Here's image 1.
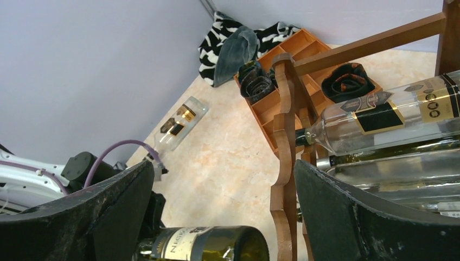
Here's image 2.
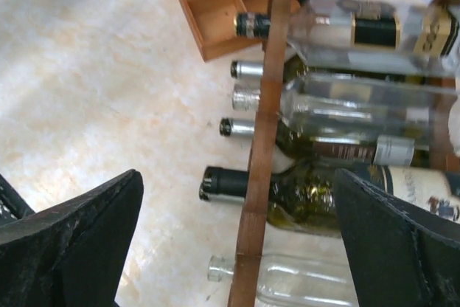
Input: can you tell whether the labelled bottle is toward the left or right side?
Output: Right.
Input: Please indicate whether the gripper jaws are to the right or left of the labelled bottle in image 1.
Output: Left.
